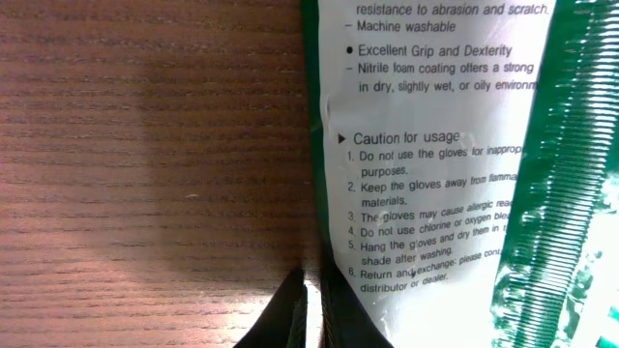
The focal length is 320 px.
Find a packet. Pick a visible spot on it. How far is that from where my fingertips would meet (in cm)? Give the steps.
Where the fingertips would meet: pixel (308, 286), depth ≈ 9.5 cm
Packet: pixel (424, 66), depth ≈ 7.5 cm
Ahead = object depth - fingertip depth = 7.5 - 9.5 = -2.0 cm
Right of the fingertips ≈ 2.8 cm
Down from the fingertips ≈ -6.0 cm
Straight-line distance = √(ahead² + right² + down²) = √((-2.0)² + 2.8² + (-6.0)²) = 6.9 cm
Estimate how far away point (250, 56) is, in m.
0.075
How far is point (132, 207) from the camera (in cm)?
8.4
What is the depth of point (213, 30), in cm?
7.3
